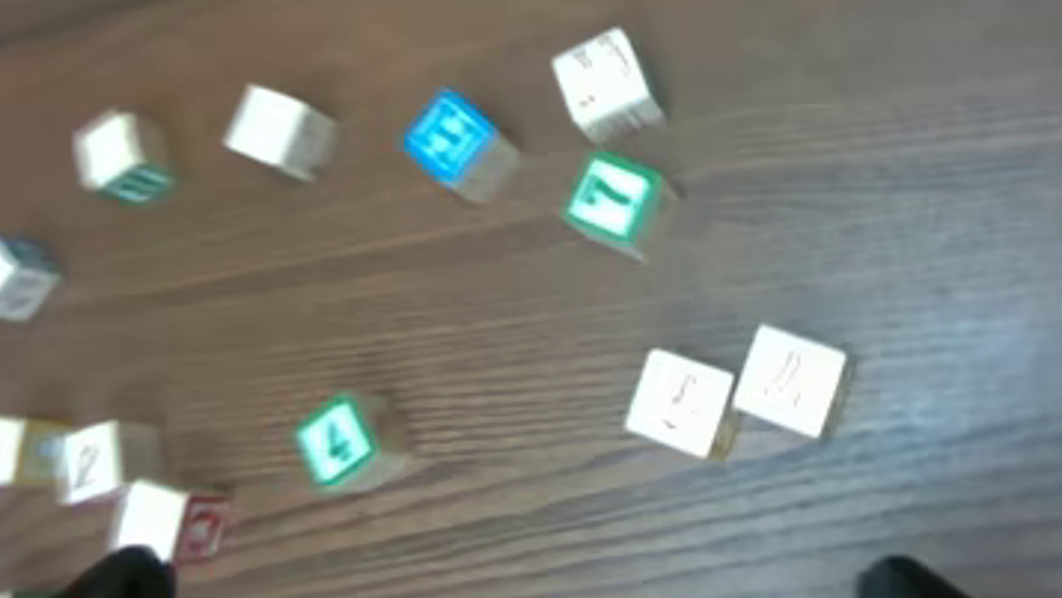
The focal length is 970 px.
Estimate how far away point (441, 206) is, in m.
0.41
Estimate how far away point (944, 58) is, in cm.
34.9
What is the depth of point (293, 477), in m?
0.41
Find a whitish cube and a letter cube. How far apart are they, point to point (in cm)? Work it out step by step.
Whitish cube: at (795, 367), depth ~ 31.6 cm
Letter cube: at (459, 150), depth ~ 38.5 cm
Gap across the image ~ 14.0 cm
Depth gap = 38.5 - 31.6 = 6.9 cm
Distance = sqrt(gap across the image**2 + depth gap**2) = sqrt(14.0**2 + 6.9**2) = 15.6 cm
